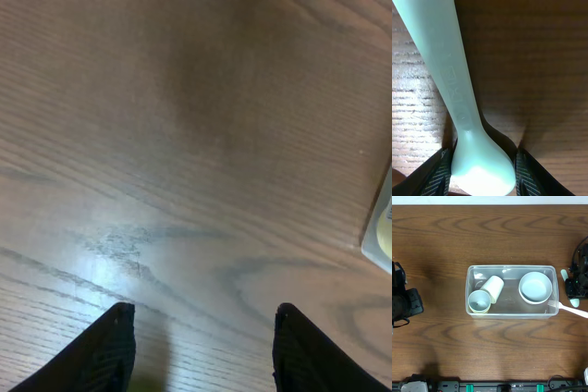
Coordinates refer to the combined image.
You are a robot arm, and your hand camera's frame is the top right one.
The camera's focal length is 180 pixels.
Query: How much more remote from the camera is the surface at 462,148 than the surface at 435,57?
Result: ~2.2 cm
Query: Distance from camera to the surface at 534,131 minus distance to the surface at 405,41: what is it?
Result: ~2.4 cm
Query: How far away does the pale green spoon at pixel 447,77 sit from the point where this was shot?
Result: ~6.9 cm
Query: what depth is the surface at 509,128 at
Result: ~8.7 cm
Query: For my depth test, please say which of the surface at 414,166 and the surface at 437,85 is the farther object.
Result: the surface at 414,166
Query: How far apart are the surface at 462,148 and the pale green spoon at pixel 447,77 in real space, point to point?
Result: ~3.8 cm
